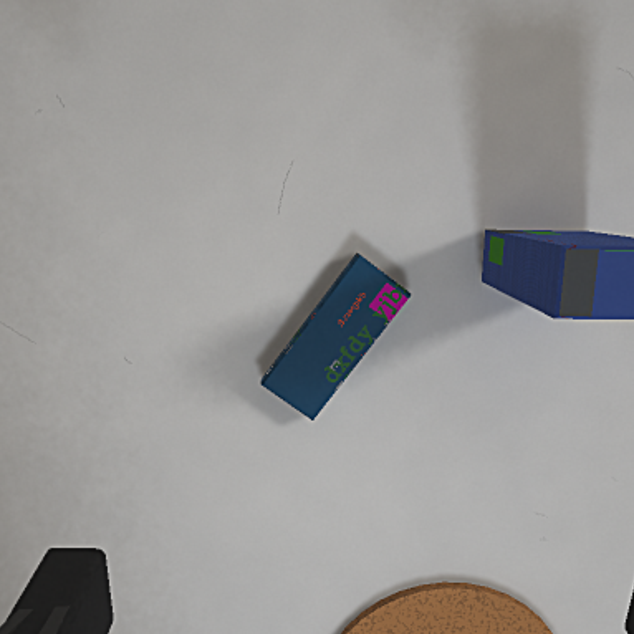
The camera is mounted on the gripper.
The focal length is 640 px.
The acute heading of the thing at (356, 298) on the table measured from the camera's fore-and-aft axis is 42 deg.
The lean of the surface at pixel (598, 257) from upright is 87 deg.
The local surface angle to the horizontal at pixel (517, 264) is 90 deg.
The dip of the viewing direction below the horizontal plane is 79 deg.
